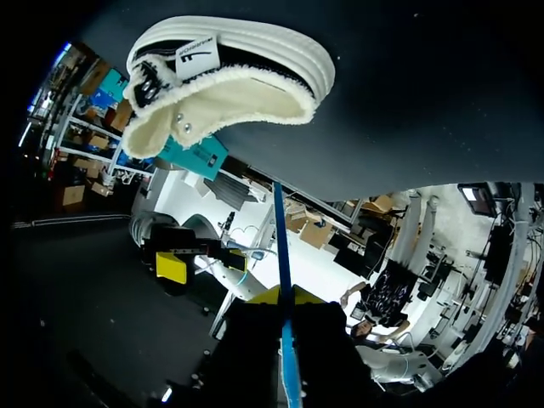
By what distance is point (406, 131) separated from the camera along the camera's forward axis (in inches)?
4.75

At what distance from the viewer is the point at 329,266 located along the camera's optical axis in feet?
10.662

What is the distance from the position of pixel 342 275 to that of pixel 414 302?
1.783 meters

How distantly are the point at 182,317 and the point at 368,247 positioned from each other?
3356 mm

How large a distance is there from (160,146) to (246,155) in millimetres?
515

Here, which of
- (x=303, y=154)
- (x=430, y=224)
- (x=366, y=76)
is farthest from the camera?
(x=430, y=224)

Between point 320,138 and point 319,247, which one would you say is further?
point 319,247

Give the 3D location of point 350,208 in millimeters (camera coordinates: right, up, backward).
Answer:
(552, 71, -1411)

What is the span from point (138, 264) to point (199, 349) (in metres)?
2.251

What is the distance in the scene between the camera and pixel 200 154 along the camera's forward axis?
20.05 inches

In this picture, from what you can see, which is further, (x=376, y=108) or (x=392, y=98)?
(x=376, y=108)

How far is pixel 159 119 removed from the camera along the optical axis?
0.410ft

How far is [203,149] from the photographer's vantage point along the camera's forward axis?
1.679ft

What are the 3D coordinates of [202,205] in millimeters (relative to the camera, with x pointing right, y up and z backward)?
(-1688, 250, -3436)

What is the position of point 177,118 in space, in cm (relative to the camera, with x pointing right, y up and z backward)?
(-11.6, 10.7, -14.6)

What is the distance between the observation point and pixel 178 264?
0.145 m

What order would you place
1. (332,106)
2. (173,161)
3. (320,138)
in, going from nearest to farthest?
(332,106) < (320,138) < (173,161)

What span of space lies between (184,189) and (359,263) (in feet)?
12.326

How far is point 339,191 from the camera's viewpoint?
1.491 feet

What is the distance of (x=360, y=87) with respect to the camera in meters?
0.106

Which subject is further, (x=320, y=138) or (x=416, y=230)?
(x=416, y=230)

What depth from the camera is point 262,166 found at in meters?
0.702

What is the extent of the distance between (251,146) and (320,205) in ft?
3.274
